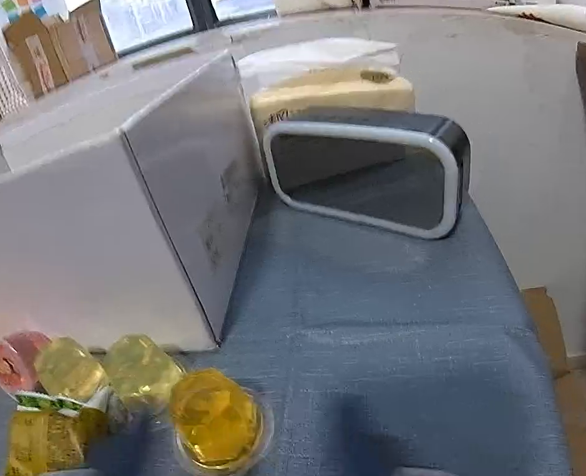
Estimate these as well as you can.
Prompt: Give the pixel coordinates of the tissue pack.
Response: 331,93

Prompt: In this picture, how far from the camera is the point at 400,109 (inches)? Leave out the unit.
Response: 11.4

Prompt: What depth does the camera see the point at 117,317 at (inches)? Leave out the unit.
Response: 7.0

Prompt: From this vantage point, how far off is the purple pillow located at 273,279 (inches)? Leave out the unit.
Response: no purple pillow in this image

